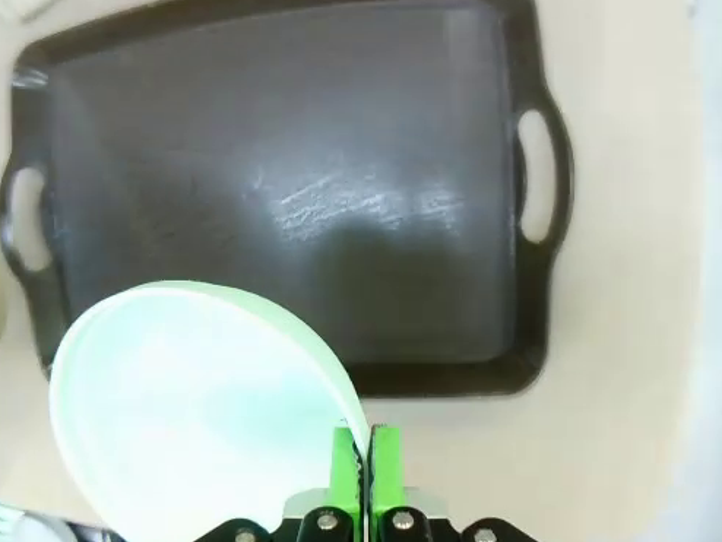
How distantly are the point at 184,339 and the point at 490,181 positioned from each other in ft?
0.793

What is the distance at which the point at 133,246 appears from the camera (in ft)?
1.235

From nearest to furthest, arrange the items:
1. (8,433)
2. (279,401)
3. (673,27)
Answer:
(279,401) → (673,27) → (8,433)

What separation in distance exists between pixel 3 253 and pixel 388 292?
339 millimetres

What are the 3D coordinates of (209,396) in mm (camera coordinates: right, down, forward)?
(-52, 42, 172)

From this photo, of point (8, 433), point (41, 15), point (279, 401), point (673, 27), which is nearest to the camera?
point (279, 401)

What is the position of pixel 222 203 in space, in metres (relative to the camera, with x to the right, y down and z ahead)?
(-0.097, -0.048, 0.363)

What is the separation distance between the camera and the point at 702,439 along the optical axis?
1267 mm

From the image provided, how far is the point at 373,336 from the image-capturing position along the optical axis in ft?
1.206

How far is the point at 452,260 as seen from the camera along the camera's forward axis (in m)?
0.352

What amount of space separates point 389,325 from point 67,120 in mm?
297

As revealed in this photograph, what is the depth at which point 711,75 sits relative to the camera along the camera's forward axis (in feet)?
3.650

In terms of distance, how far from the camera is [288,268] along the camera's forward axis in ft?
1.199

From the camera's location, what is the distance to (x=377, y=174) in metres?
0.347

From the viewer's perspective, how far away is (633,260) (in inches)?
13.40

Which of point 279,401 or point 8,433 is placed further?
point 8,433

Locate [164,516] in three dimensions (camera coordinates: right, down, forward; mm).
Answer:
(-76, 94, 180)

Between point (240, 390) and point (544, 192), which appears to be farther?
point (544, 192)

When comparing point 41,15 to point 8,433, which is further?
point 8,433

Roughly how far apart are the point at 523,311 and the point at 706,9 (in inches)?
51.85

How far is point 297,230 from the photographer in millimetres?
360

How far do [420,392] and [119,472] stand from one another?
0.744ft

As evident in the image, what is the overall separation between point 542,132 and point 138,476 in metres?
0.304
